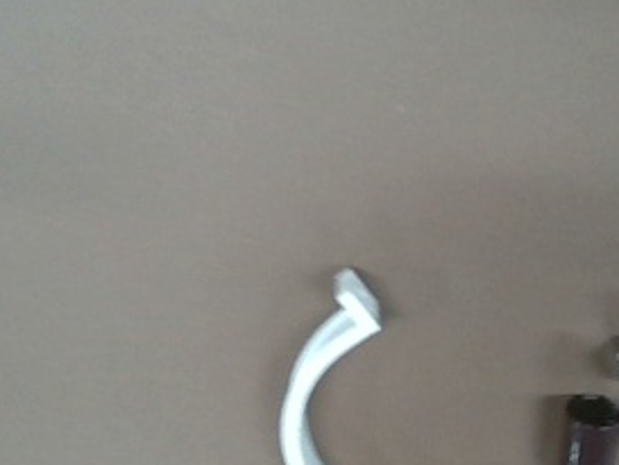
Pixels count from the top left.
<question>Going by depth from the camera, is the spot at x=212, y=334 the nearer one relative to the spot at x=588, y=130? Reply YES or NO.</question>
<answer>NO</answer>
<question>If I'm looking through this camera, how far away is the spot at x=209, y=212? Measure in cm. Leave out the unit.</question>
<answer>43.3</answer>
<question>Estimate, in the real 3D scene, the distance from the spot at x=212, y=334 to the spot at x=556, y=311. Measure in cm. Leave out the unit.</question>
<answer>17.6</answer>
